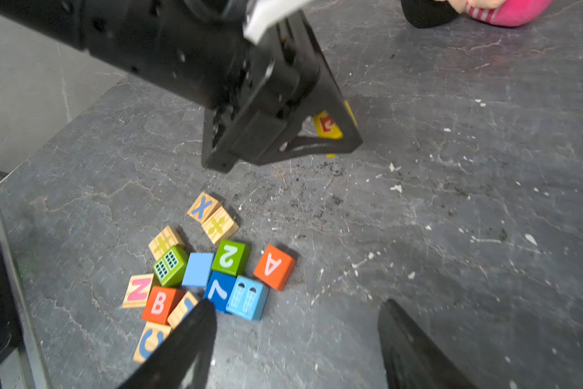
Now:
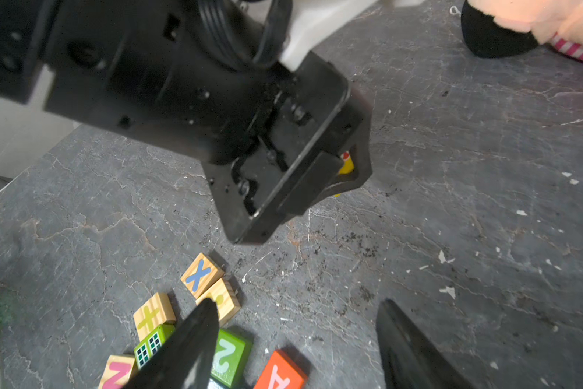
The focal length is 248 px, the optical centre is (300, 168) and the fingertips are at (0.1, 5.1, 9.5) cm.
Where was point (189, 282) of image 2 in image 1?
[195, 213]
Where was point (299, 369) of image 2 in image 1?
[288, 254]
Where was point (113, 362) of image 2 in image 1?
[135, 280]
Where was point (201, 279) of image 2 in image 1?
[204, 209]
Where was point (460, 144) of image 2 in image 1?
[404, 90]
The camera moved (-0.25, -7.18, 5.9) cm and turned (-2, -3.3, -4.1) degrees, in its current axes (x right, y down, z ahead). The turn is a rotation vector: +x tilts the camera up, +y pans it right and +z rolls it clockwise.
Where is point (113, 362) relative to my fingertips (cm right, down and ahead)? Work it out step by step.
In image 1: (135, 280)
Lens distortion: small
With the camera's turn undone = (135, 280) rotated by (2, 3.3, 4.1) degrees = (150, 255)
Parallax in y = 255 - 362 = -107 px
Pixels from centre = 255 - 168 = 87 px
Depth = (focal length * move down - pixels from centre * move ahead) / parallax = (248 * (-7.18) - 87 * 5.9) / (-107) = (-1780.64 - 513.3) / (-107) = -2293.94 / (-107) = 21.4 cm
Right of the camera: about -16.2 cm
Down from the camera: about 15.7 cm
Offset = (right, down, depth) - fingertips = (-16.2, 15.7, 21.4) - (0.1, 5.1, 9.5) = (-16.3, 10.6, 11.9) cm
Between the fingers? no
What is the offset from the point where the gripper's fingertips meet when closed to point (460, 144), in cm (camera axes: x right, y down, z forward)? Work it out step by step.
In image 1: (404, 90)
Lens distortion: small, but non-square pixels can throw off triangulation
Depth by eye: about 25.1 cm
Right of the camera: about 16.3 cm
Down from the camera: about -2.2 cm
Offset = (right, down, depth) - fingertips = (16.3, -2.2, 25.1) - (0.1, 5.1, 9.5) = (16.2, -7.3, 15.6) cm
Between the fingers? no
